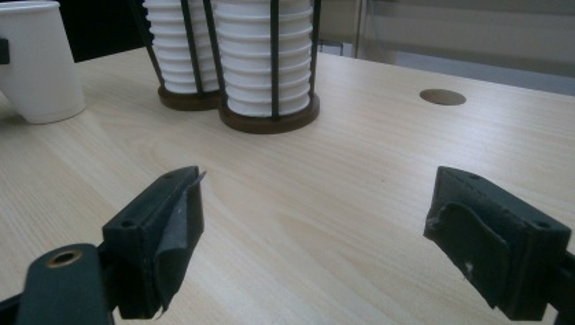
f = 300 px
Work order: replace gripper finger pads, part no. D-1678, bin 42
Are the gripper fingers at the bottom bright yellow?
No, the gripper fingers are black.

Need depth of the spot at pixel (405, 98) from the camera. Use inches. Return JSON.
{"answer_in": 13.2}

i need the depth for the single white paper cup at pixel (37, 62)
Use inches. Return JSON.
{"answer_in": 11.1}

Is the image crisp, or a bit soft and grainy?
It's a bit soft and grainy, though the main objects are still easy to make out.

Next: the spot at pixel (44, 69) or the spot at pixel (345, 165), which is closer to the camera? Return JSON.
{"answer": "spot at pixel (345, 165)"}

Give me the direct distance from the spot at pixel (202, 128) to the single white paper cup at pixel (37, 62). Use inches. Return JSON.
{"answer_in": 6.5}

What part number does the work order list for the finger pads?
The part number listed is D-1678.

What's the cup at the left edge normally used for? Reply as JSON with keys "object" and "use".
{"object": "cup", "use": "holding drinks"}

